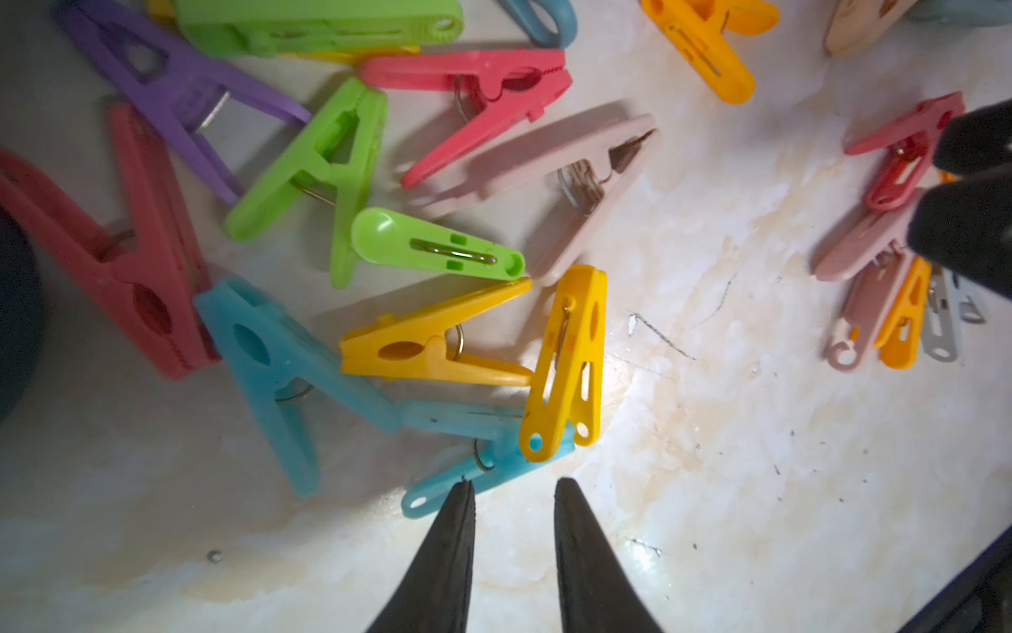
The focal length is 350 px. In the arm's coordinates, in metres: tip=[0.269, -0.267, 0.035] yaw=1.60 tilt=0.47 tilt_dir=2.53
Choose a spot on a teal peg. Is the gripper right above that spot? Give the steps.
Teal peg: at (482, 476)
Where the gripper would land: (493, 474)
Offset right in the image ≈ -0.003 m
Offset up in the image ≈ -0.002 m
Image right, in the arm's axes = (cos(yaw), sin(yaw)) = (cos(1.60), sin(1.60)) = (-0.029, 1.000)
Image up, in the arm's axes = (-sin(yaw), cos(yaw)) = (-1.000, -0.029)
Move = offset right × image right + offset up × image up = -0.003 × (-0.029, 1.000) + (-0.002) × (-1.000, -0.029) = (0.002, -0.003) m
Goal = tip + move = (0.269, -0.267) + (0.002, -0.003) = (0.271, -0.270) m
Length of the move = √(0.002² + (-0.003)²) = 0.004 m
Lined up (within 0.02 m)? 0.004 < 0.02, so yes
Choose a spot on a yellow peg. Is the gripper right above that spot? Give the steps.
Yellow peg: at (569, 362)
Where the gripper would land: (493, 474)
Offset right in the image ≈ 0.020 m
Offset up in the image ≈ 0.034 m
Image right, in the arm's axes = (cos(yaw), sin(yaw)) = (cos(1.60), sin(1.60)) = (-0.029, 1.000)
Image up, in the arm's axes = (-sin(yaw), cos(yaw)) = (-1.000, -0.029)
Move = offset right × image right + offset up × image up = 0.020 × (-0.029, 1.000) + 0.034 × (-1.000, -0.029) = (-0.035, 0.019) m
Goal = tip + move = (0.269, -0.267) + (-0.035, 0.019) = (0.234, -0.248) m
Length of the move = √((-0.035)² + 0.019²) = 0.040 m
Lined up (within 0.02 m)? 0.040 ≥ 0.02, so no
